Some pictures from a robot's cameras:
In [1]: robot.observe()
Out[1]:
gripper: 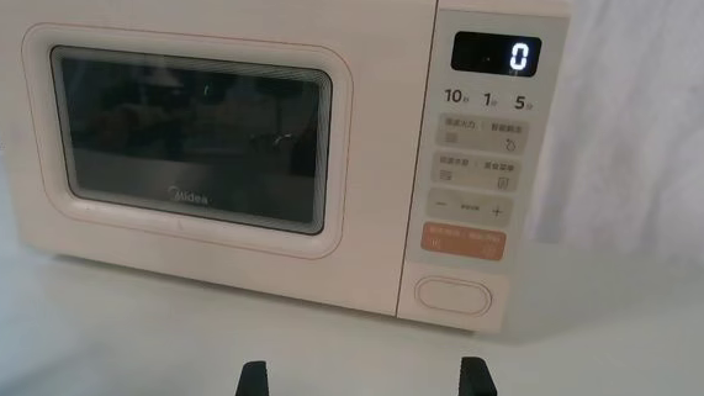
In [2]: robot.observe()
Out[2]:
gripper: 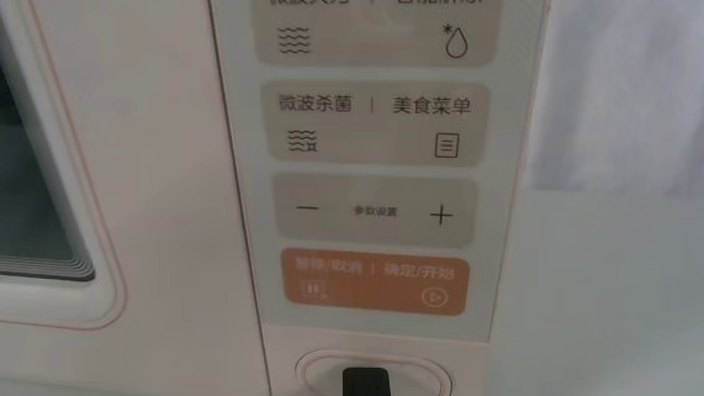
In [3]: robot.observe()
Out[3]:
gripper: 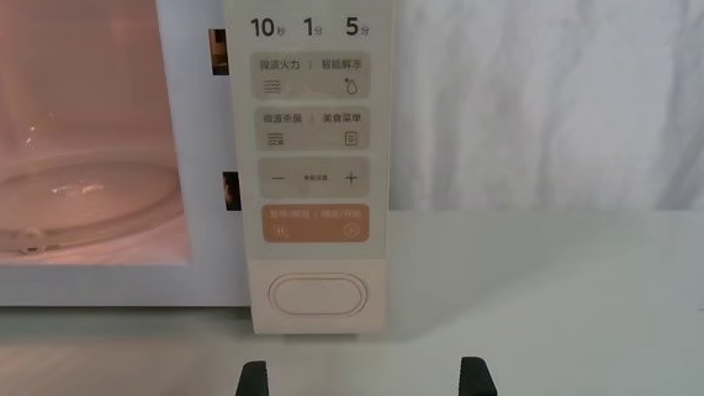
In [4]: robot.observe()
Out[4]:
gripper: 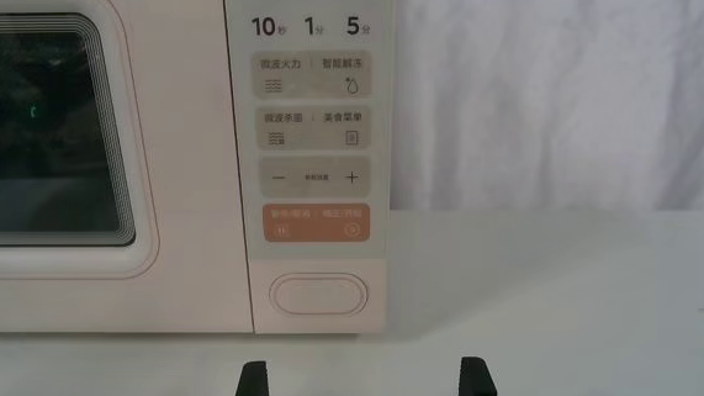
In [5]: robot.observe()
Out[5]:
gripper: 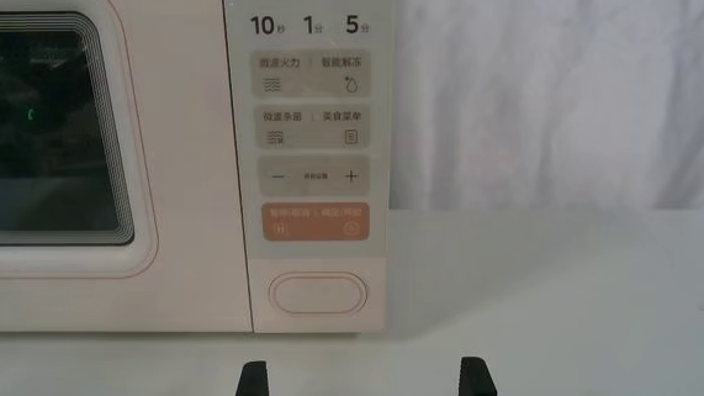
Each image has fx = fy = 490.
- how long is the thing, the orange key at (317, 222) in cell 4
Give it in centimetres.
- 5.9 centimeters
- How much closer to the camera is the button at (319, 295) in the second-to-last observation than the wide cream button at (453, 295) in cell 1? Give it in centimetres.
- 8.2 centimeters
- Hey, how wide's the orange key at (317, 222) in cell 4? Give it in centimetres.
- 2.2 centimeters
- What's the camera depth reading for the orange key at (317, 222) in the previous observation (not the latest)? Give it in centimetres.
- 26.7 centimeters
